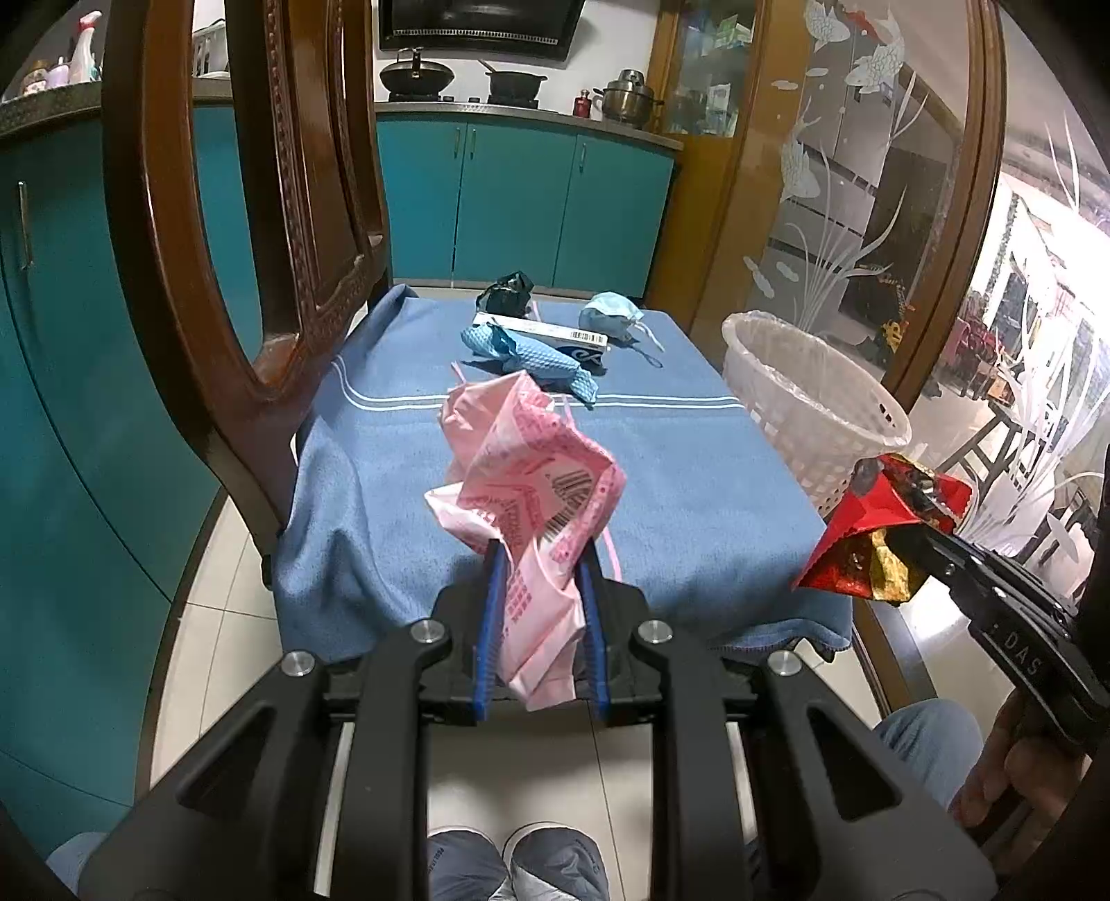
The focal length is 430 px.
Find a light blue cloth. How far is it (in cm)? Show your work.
Position in the image: (518, 351)
Edge pixels: (461, 333), (597, 386)
Apparent size = sqrt((597 - 461)^2 + (386 - 333)^2) = 146 px
Actual size ≈ 14.0 cm
Depth = focal length * actual size / apparent size = 430 * 14.0 / 146 = 41.2 cm
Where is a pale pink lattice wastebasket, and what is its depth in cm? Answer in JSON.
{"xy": [823, 411], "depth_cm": 34.3}
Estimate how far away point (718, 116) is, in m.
1.15
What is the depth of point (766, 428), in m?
0.41
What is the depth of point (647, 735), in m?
0.52
